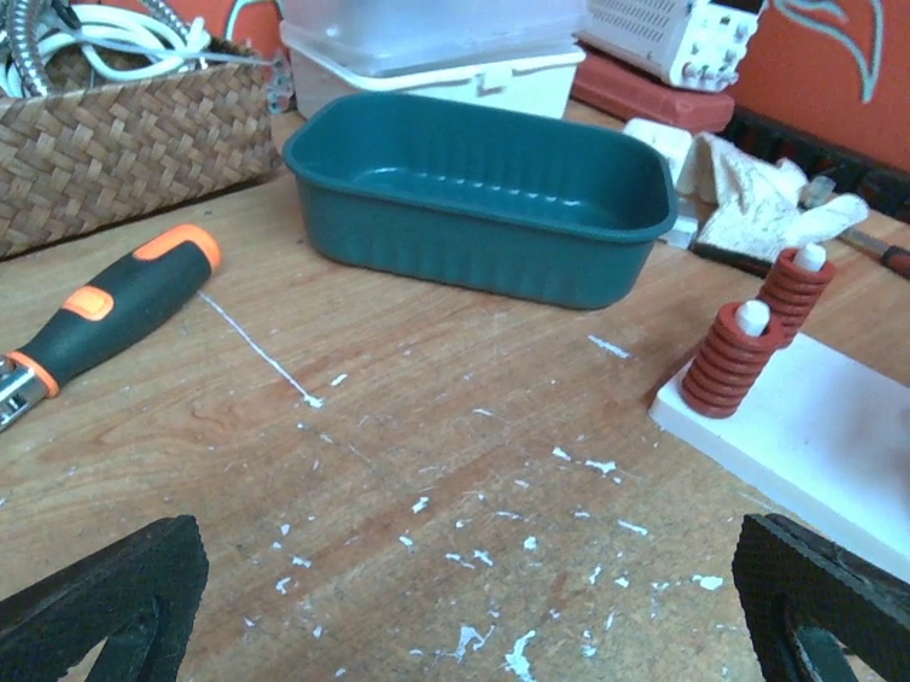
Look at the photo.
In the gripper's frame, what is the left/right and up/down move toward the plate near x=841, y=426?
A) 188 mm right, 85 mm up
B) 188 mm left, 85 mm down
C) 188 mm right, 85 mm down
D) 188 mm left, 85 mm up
C)
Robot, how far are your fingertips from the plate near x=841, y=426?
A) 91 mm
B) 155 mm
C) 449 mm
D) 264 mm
D)
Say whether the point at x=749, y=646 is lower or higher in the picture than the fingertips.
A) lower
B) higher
A)
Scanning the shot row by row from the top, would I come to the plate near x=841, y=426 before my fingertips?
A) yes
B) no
A)
